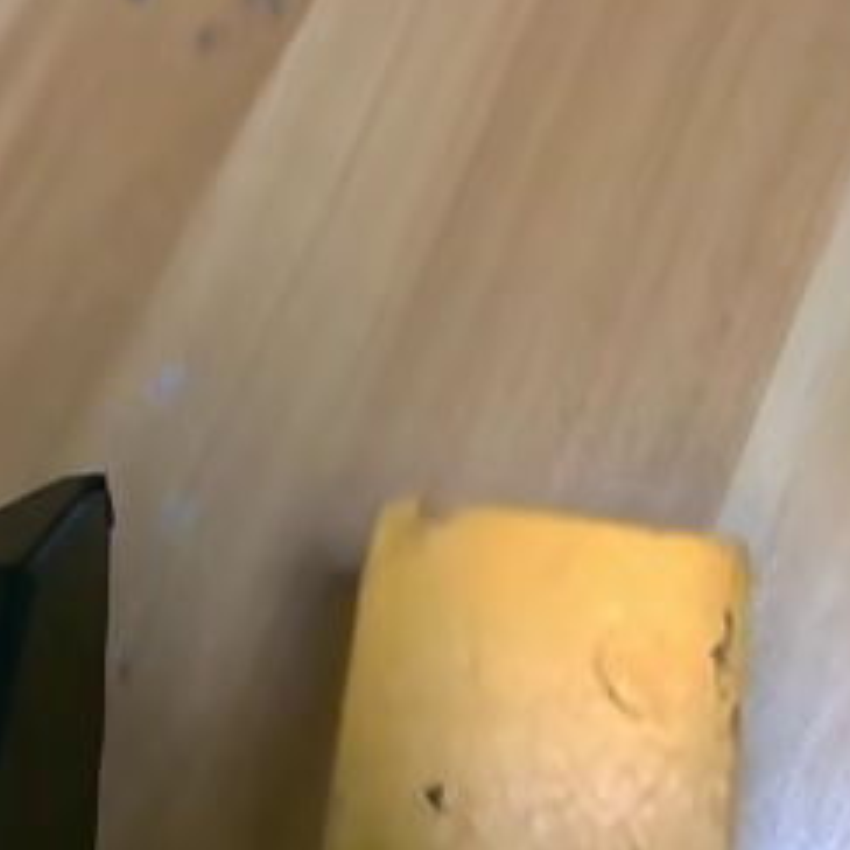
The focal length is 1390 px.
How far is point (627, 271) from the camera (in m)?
0.20
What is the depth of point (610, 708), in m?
0.14
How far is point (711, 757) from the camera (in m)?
0.14
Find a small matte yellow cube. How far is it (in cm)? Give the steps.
Position in the image: (540, 718)
Edges: (344, 695), (735, 751)
Span in pixels = sqrt((735 - 344)^2 + (751 - 695)^2) = 395 px
Real span ≈ 4.0 cm
Distance = focal length * real span / span in pixels = 1390 * 4.0 / 395 = 14.1 cm
